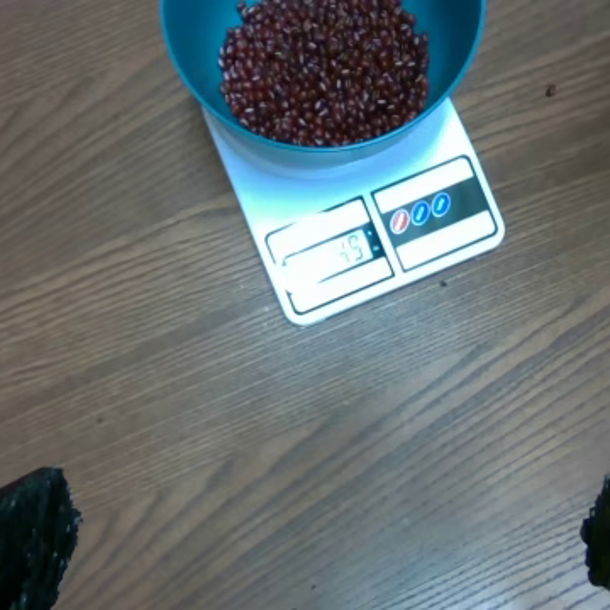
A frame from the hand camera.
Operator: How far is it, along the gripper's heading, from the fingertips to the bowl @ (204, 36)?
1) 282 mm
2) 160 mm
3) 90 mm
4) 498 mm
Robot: 1)
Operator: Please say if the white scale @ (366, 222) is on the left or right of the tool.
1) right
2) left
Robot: 1)
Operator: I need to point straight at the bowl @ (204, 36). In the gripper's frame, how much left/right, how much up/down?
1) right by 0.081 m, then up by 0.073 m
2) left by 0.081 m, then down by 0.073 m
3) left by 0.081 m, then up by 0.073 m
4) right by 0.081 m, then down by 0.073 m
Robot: 3)
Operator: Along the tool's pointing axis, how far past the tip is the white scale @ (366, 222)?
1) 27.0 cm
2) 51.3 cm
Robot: 1)
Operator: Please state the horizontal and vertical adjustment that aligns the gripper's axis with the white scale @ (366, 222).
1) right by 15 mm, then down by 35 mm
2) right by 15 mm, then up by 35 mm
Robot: 1)
